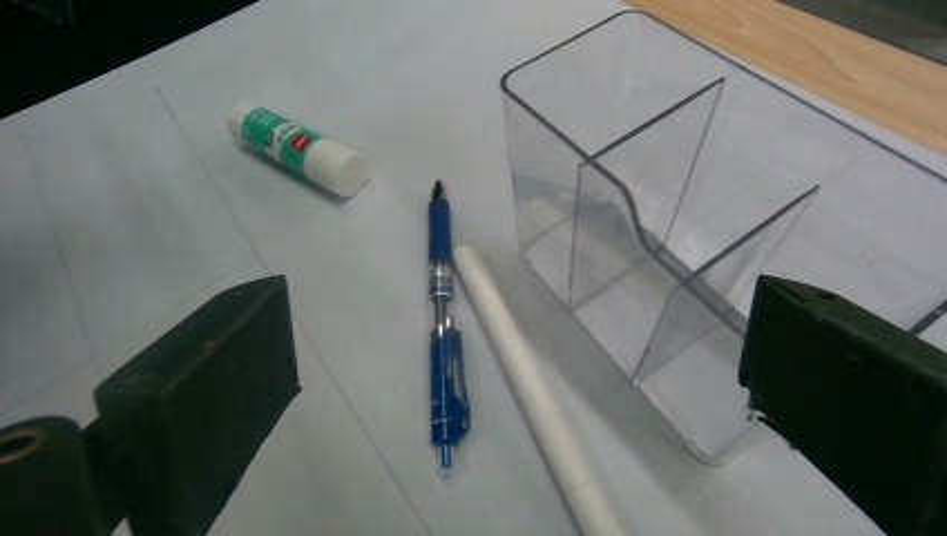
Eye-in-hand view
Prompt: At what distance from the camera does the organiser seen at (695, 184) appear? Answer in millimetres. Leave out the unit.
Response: 192

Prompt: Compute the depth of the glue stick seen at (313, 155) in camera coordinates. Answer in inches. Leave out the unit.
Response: 10.4

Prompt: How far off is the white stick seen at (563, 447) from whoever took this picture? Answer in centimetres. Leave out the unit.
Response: 18.2

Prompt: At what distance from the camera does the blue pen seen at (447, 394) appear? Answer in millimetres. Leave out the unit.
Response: 198

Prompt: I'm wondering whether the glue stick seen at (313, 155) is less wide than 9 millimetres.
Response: No.

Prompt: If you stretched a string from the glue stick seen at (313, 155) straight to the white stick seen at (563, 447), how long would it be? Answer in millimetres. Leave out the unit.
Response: 195

